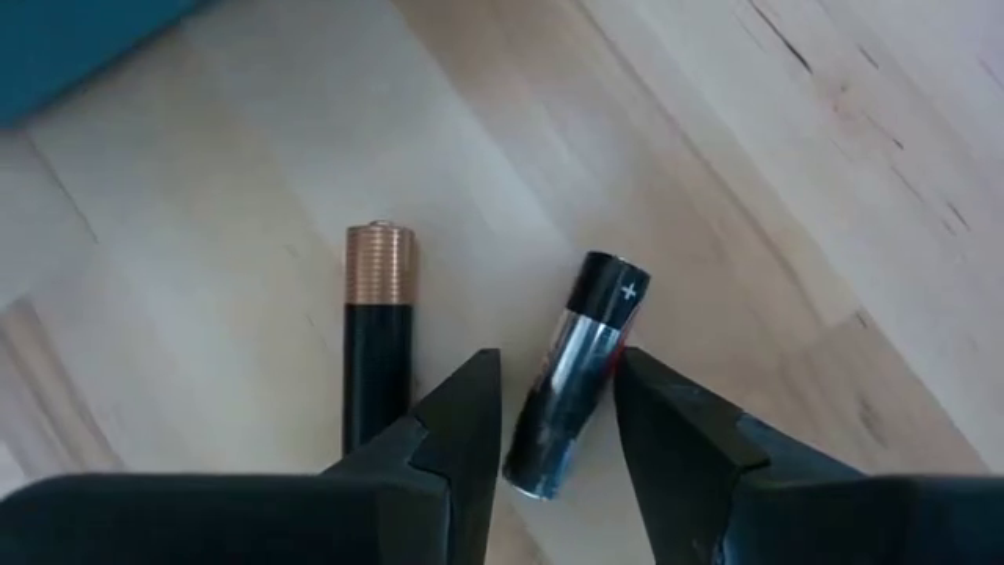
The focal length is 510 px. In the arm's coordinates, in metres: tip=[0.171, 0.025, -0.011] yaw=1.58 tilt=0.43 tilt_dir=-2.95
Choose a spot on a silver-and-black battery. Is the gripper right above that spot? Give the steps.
Silver-and-black battery: pixel (584, 320)
Where the gripper would land: (554, 374)
Gap right in the image ≈ 0.005 m
Gap up in the image ≈ 0.012 m
Image right, in the arm's axes = (cos(yaw), sin(yaw)) = (cos(1.58), sin(1.58)) = (-0.009, 1.000)
Image up, in the arm's axes = (-sin(yaw), cos(yaw)) = (-1.000, -0.009)
Move = gap right × image right + gap up × image up = 0.005 × (-0.009, 1.000) + 0.012 × (-1.000, -0.009) = (-0.012, 0.005) m
Goal = tip + move = (0.171, 0.025) + (-0.012, 0.005) = (0.159, 0.030) m
Length of the move = √((-0.012)² + 0.005²) = 0.013 m
Lined up (within 0.02 m)? 0.013 < 0.02, so yes
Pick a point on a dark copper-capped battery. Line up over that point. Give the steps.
Dark copper-capped battery: pixel (380, 339)
Where the gripper would land: (554, 374)
Gap right in the image ≈ -0.035 m
Gap up in the image ≈ 0.007 m
Image right, in the arm's axes = (cos(yaw), sin(yaw)) = (cos(1.58), sin(1.58)) = (-0.009, 1.000)
Image up, in the arm's axes = (-sin(yaw), cos(yaw)) = (-1.000, -0.009)
Move = gap right × image right + gap up × image up = -0.035 × (-0.009, 1.000) + 0.007 × (-1.000, -0.009) = (-0.007, -0.035) m
Goal = tip + move = (0.171, 0.025) + (-0.007, -0.035) = (0.164, -0.010) m
Length of the move = √((-0.007)² + (-0.035)²) = 0.036 m
Lined up to begin with (within 0.02 m)? 0.036 ≥ 0.02, so no
